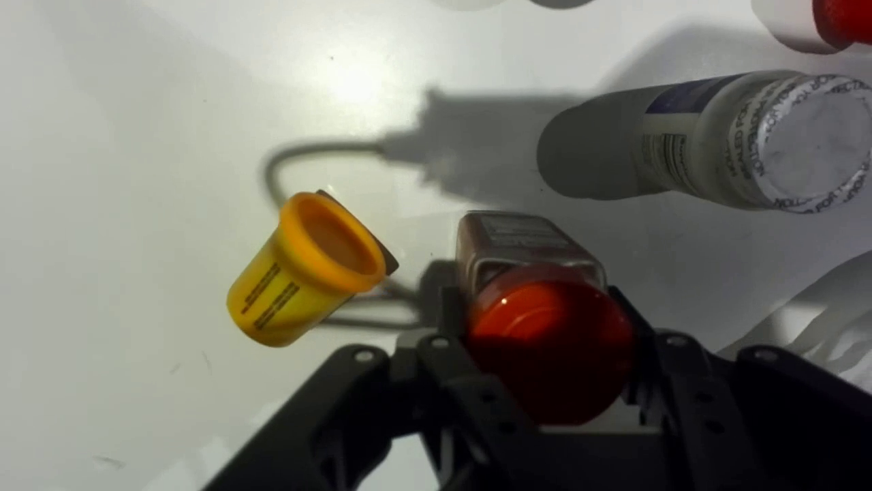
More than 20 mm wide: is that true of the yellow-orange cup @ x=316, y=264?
yes
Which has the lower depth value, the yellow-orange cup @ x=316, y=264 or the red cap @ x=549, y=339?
the red cap
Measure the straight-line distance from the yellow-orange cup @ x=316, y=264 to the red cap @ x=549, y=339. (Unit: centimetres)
roughly 9.6 cm
